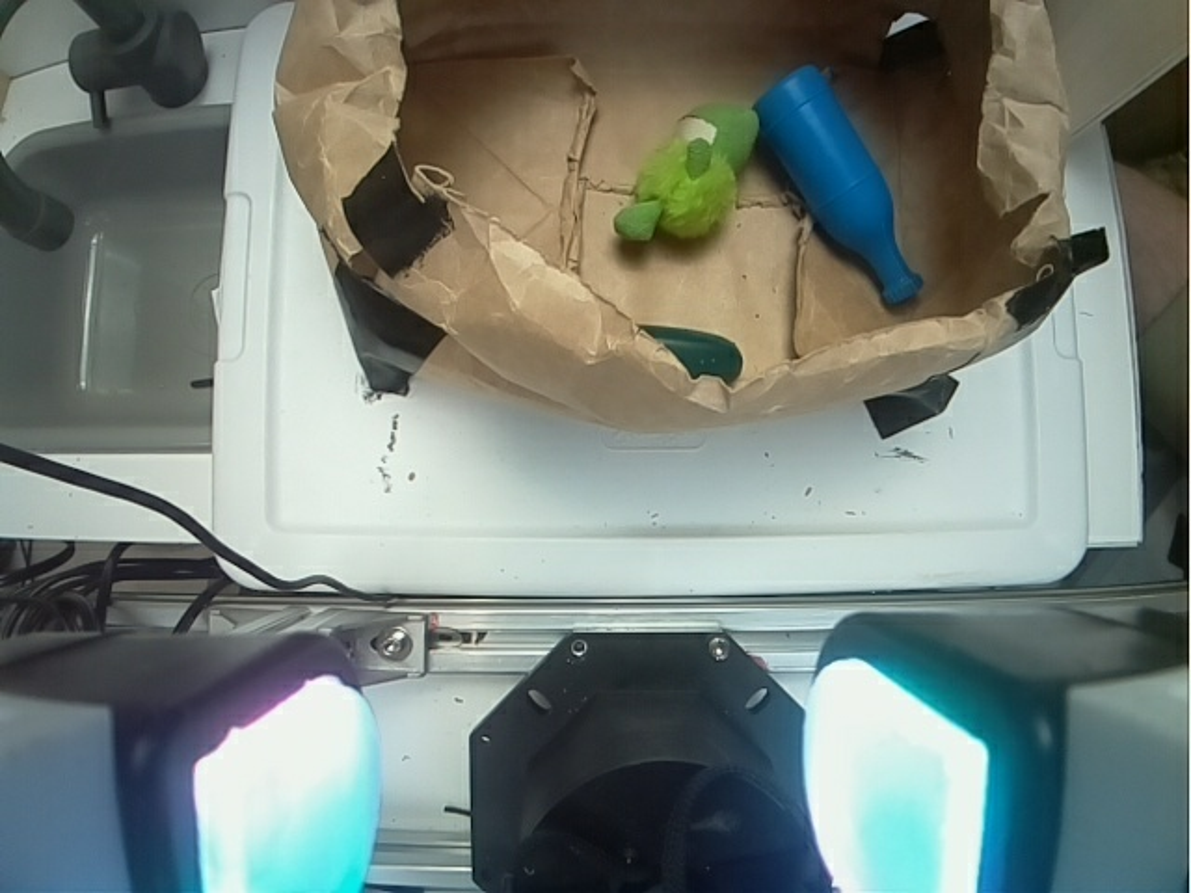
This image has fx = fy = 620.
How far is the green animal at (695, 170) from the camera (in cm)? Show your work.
Physical size ≈ 6.2 cm
Edges: (663, 231), (731, 105)
Size in pixels = sqrt((731 - 663)^2 + (231 - 105)^2) = 143 px
Distance = focal length * physical size / size in pixels = 620 * 6.2 / 143 = 26.9 cm
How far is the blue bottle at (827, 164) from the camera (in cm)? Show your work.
Physical size ≈ 10.9 cm
Edges: (780, 84), (906, 299)
Size in pixels = sqrt((906 - 780)^2 + (299 - 84)^2) = 249 px
Distance = focal length * physical size / size in pixels = 620 * 10.9 / 249 = 27.1 cm
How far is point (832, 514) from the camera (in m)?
0.27
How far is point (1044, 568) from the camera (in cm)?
26.9
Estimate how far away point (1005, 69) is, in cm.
18.1
